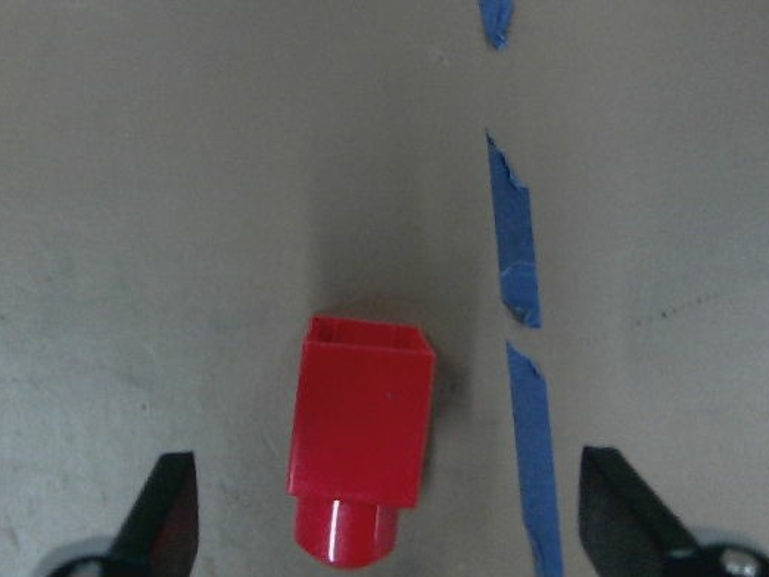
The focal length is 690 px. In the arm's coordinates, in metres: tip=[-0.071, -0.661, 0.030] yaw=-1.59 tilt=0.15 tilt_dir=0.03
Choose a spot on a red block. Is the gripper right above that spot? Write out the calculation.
Red block: at (366, 374)
Going straight down, the gripper lands at: (384, 470)
Offset right in the picture ≈ -0.003 m
Offset up in the picture ≈ 0.023 m
Picture right, in the arm's axes = (cos(yaw), sin(yaw)) = (cos(-1.59), sin(-1.59)) = (-0.019, -1.000)
Picture up, in the arm's axes = (-sin(yaw), cos(yaw)) = (1.000, -0.019)
Move = offset right * picture right + offset up * picture up = -0.003 * (-0.019, -1.000) + 0.023 * (1.000, -0.019) = (0.023, 0.003) m
Target = tip + move = (-0.071, -0.661) + (0.023, 0.003) = (-0.048, -0.658) m
Distance to move = sqrt(0.023^2 + 0.003^2) = 0.023 m
Lined up (within 0.02 m)? 0.023 >= 0.02, so no
